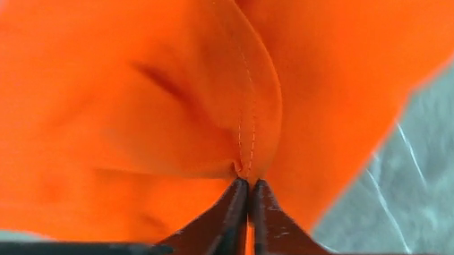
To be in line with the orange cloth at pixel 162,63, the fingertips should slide 0.05 m to the left.
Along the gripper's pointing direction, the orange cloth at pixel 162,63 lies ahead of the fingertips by 0.07 m.
